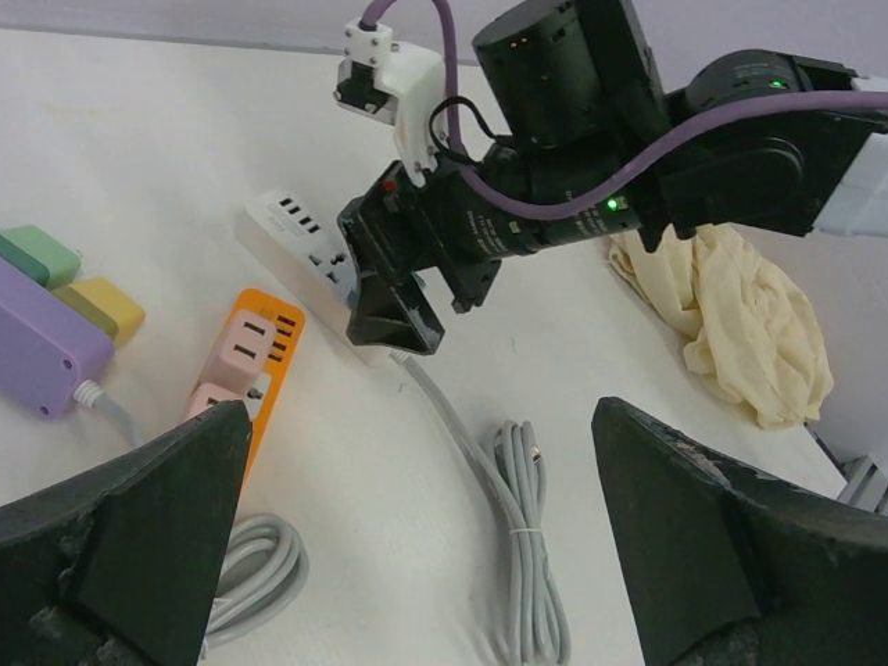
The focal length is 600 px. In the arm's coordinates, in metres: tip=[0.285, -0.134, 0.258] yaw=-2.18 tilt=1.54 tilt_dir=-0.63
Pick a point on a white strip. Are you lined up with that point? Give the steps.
White strip: at (296, 229)
Going straight down, the gripper lands at: (239, 609)
Gap right in the picture ≈ -0.007 m (measured parallel to the ground, though from here the point appears right of the landing spot)
Gap up in the picture ≈ 0.271 m
Picture right, in the arm's axes = (cos(yaw), sin(yaw)) = (cos(-2.18), sin(-2.18)) = (-0.572, -0.820)
Picture up, in the arm's axes = (-sin(yaw), cos(yaw)) = (0.820, -0.572)
Move = gap right × picture right + gap up × picture up = -0.007 × (-0.572, -0.820) + 0.271 × (0.820, -0.572) = (0.226, -0.149) m
Target = tip + move = (0.285, -0.134) + (0.226, -0.149) = (0.511, -0.283) m
Distance to move = √(0.226² + (-0.149)²) = 0.271 m
Lined up (within 0.02 m)? 0.271 ≥ 0.02, so no
